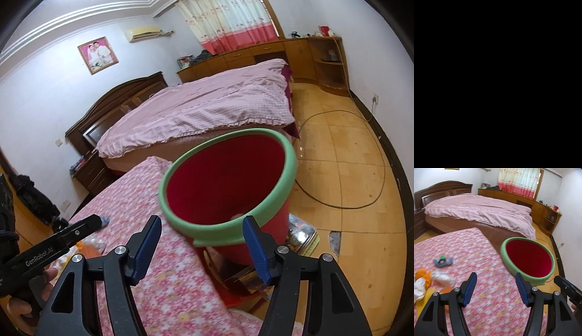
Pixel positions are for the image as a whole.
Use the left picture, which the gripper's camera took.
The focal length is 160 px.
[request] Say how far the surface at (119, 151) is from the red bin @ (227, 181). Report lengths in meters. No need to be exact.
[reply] 1.24 m
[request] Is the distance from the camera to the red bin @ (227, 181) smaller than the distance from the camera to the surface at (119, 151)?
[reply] yes
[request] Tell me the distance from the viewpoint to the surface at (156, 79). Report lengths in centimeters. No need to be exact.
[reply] 254 cm
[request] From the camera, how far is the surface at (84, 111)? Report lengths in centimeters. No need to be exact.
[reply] 164 cm
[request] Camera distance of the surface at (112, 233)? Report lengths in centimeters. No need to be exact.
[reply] 30 cm
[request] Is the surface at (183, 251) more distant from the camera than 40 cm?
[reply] no
